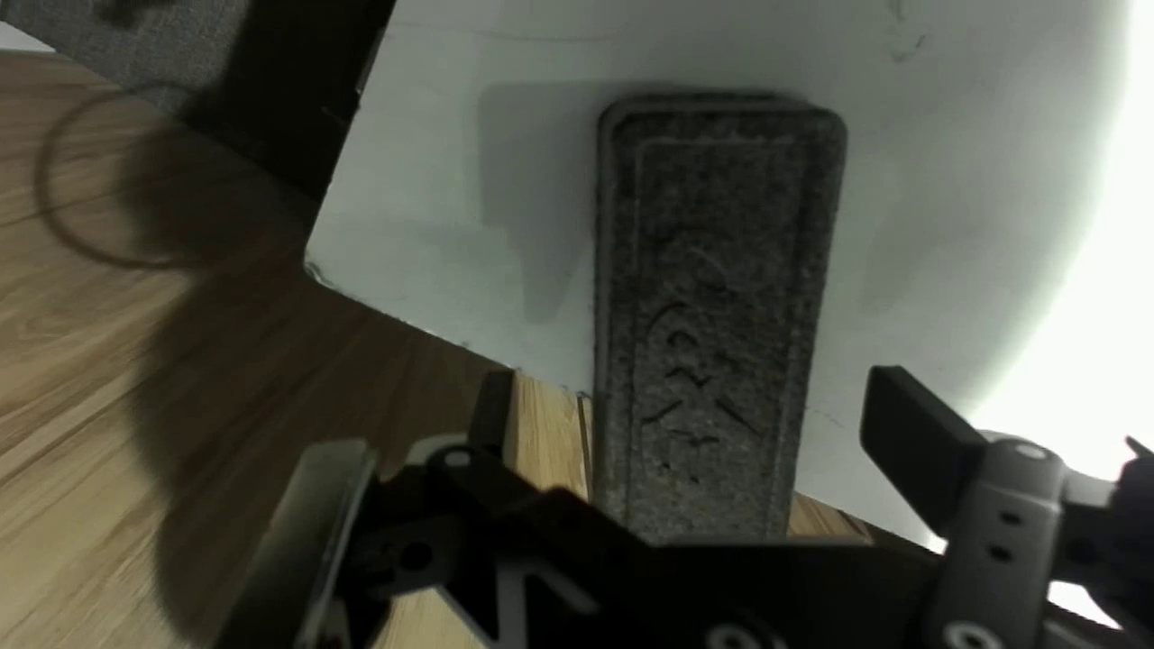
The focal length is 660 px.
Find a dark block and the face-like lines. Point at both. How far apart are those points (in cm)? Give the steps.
Dark block: pixel (711, 315), depth ≈ 14.8 cm
Face-like lines: pixel (691, 377), depth ≈ 15.4 cm
Offset across the image ≈ 1.5 cm
Depth offset = 15.4 - 14.8 = 0.6 cm
Total distance = √(offset across the image² + depth offset²) = √(1.5² + 0.6²) = 1.6 cm
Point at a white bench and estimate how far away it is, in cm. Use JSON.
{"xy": [414, 206], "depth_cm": 17.3}
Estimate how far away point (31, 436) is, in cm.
41.7
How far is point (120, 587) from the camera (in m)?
0.365
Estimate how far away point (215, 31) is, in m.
1.003
